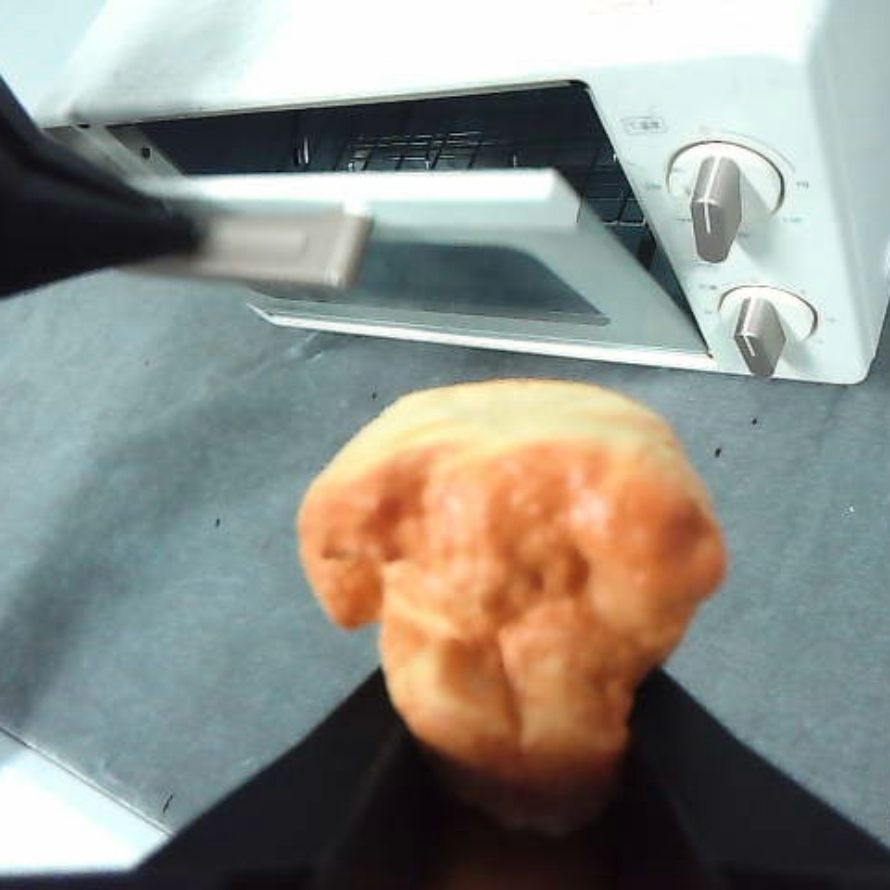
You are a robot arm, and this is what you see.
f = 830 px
**Question:** What distance is the bread at (525, 533) from the camera at? Roughly is fine.
**Answer:** 3 inches.

**Question:** Check whether the width of the bread at (525, 533) is under 4 inches. (Y/N)
**Answer:** Y.

